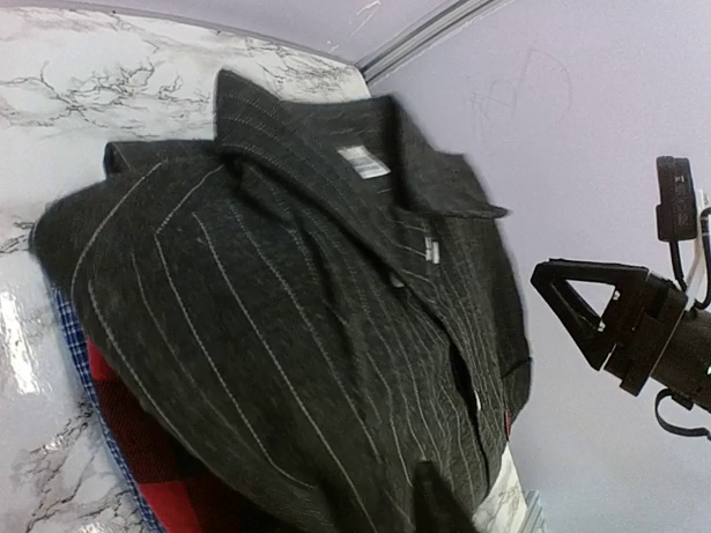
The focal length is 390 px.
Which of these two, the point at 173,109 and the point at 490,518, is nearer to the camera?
the point at 173,109

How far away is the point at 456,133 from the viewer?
1.679 feet

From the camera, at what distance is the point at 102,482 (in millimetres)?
156

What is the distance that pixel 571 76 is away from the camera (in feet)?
1.320

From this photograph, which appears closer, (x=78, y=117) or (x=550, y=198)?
(x=78, y=117)

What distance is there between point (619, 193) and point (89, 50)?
558 millimetres

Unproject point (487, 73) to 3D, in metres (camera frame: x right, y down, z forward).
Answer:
(0.179, -0.264, 0.468)

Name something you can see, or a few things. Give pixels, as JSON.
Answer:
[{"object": "cloth", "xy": [305, 327]}]

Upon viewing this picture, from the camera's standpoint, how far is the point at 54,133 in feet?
0.625

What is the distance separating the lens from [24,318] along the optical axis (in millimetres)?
155

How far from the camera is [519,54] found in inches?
17.15

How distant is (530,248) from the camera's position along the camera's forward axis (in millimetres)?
476

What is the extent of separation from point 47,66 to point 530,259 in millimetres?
547

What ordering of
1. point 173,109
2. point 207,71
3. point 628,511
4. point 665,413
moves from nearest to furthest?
point 173,109
point 207,71
point 665,413
point 628,511

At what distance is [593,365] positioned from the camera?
0.704 feet

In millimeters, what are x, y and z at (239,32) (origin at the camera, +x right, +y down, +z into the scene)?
(-123, -248, 352)

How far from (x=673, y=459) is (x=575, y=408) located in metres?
0.178

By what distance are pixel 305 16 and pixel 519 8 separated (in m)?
0.286
